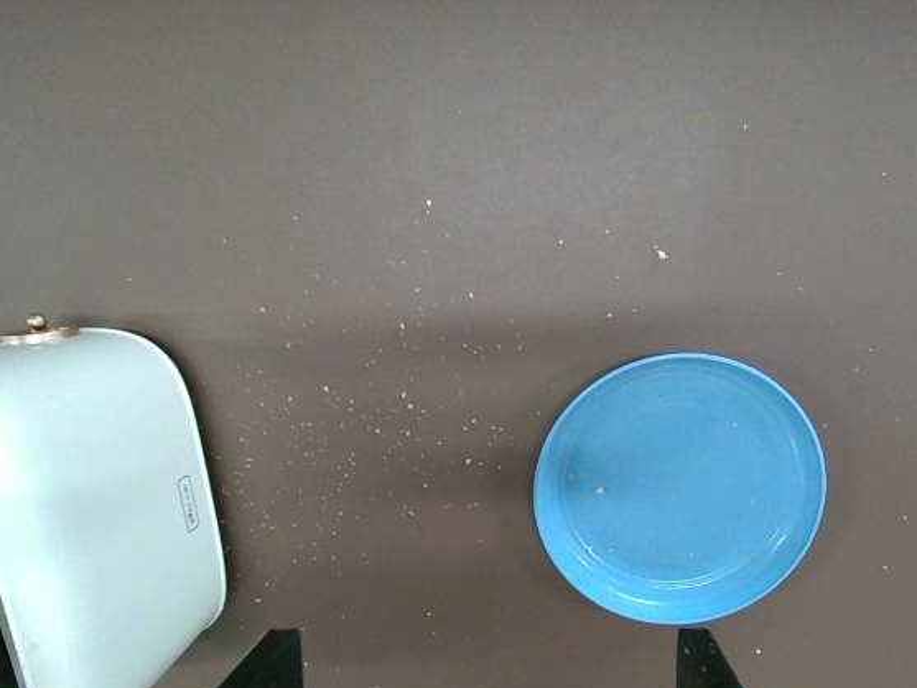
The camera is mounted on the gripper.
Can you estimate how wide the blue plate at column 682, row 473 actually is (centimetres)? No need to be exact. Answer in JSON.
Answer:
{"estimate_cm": 20}
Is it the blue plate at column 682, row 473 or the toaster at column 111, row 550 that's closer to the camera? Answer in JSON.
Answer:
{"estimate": "toaster"}
